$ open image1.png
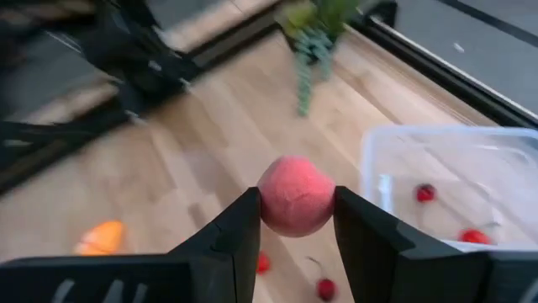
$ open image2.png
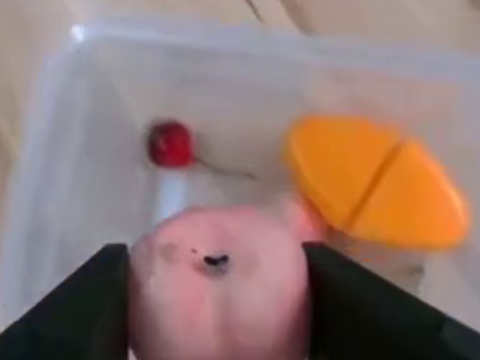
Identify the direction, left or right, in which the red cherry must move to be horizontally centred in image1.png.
Left

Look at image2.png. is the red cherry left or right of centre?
Left

